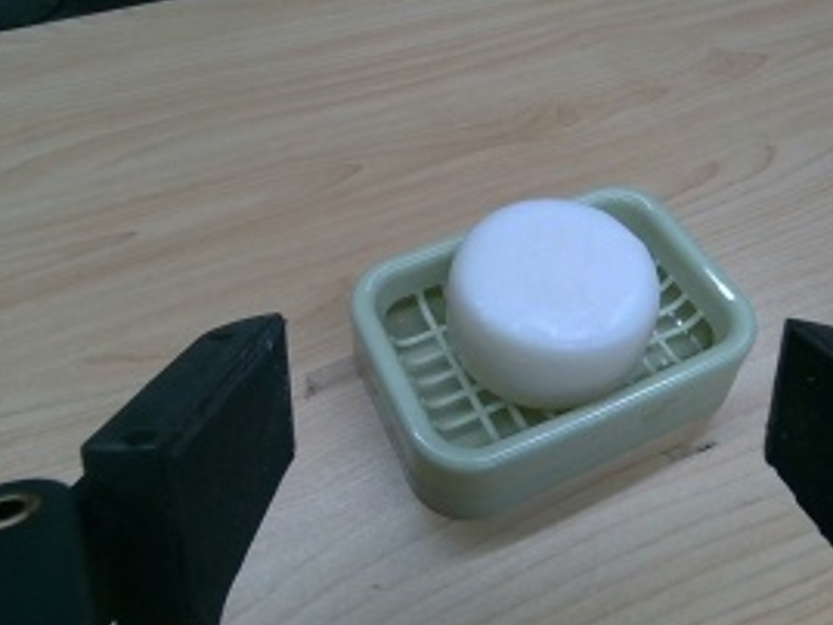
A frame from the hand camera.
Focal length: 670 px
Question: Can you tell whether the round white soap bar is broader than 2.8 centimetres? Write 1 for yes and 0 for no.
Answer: 1

